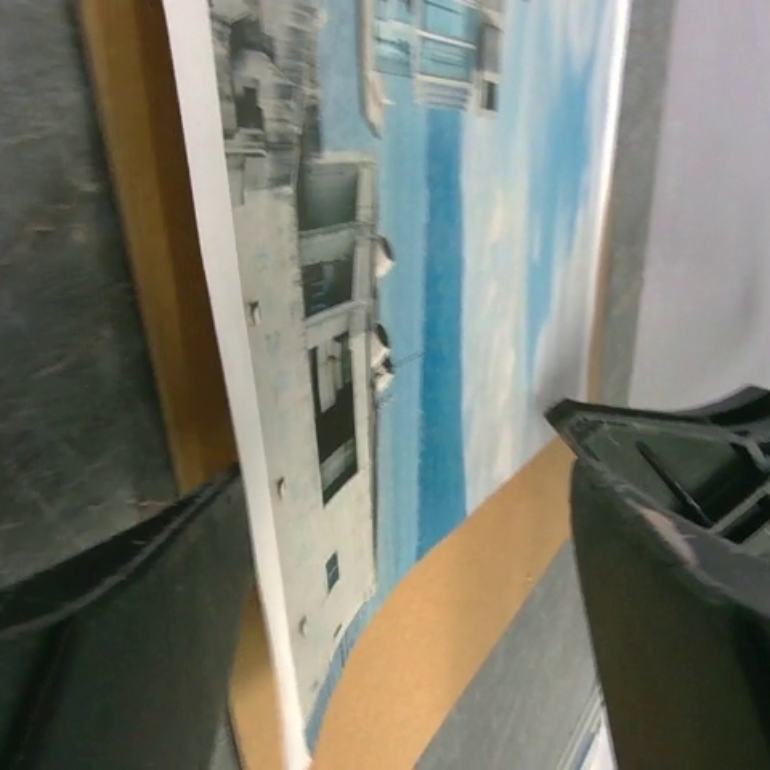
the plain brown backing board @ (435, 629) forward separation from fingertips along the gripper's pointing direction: 26 millimetres
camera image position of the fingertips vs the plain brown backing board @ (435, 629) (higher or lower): higher
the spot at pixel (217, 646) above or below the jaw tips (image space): below
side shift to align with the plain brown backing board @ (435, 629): 9 millimetres to the right
